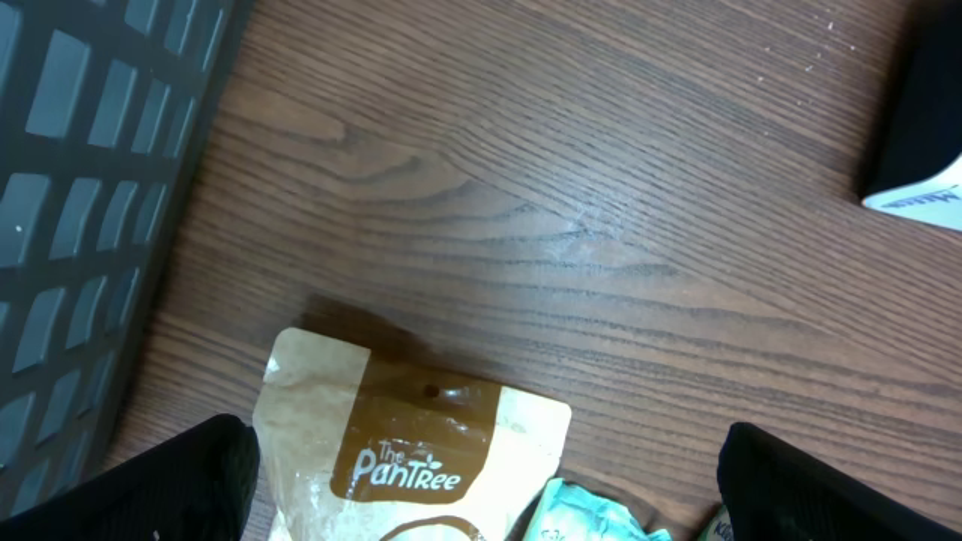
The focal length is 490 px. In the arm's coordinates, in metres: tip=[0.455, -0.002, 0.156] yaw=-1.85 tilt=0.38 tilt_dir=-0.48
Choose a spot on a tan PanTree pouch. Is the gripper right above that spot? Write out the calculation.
Tan PanTree pouch: pixel (412, 450)
Spot straight below the gripper: (456, 311)
Error right in the image ≈ -0.021 m
Error up in the image ≈ -0.060 m
Image right, in the arm's axes = (cos(yaw), sin(yaw)) = (cos(-1.85), sin(-1.85)) = (-0.276, -0.961)
Image up, in the arm's axes = (-sin(yaw), cos(yaw)) = (0.961, -0.276)
Move = error right × image right + error up × image up = -0.021 × (-0.276, -0.961) + (-0.060) × (0.961, -0.276) = (-0.052, 0.037) m
Target = tip + move = (0.455, -0.002) + (-0.052, 0.037) = (0.403, 0.035) m
Distance to move = √((-0.052)² + 0.037²) = 0.064 m
Lined up (within 0.02 m)? 0.064 ≥ 0.02, so no
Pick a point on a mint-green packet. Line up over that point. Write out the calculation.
Mint-green packet: pixel (576, 516)
Spot straight below the gripper: (456, 311)
Error right in the image ≈ 0.063 m
Error up in the image ≈ -0.107 m
Image right, in the arm's axes = (cos(yaw), sin(yaw)) = (cos(-1.85), sin(-1.85)) = (-0.276, -0.961)
Image up, in the arm's axes = (-sin(yaw), cos(yaw)) = (0.961, -0.276)
Move = error right × image right + error up × image up = 0.063 × (-0.276, -0.961) + (-0.107) × (0.961, -0.276) = (-0.120, -0.031) m
Target = tip + move = (0.455, -0.002) + (-0.120, -0.031) = (0.335, -0.033) m
Distance to move = √((-0.120)² + (-0.031)²) = 0.124 m
Lined up to begin with (within 0.02 m)? 0.124 ≥ 0.02, so no
